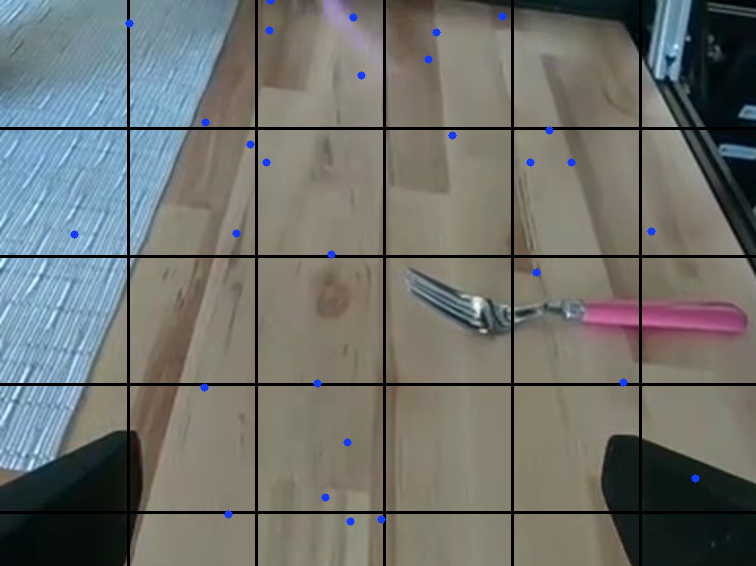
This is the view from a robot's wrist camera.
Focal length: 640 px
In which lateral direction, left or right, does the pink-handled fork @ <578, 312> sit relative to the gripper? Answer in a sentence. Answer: The answer is right.
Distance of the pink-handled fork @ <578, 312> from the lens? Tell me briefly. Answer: 33.8cm from the camera.
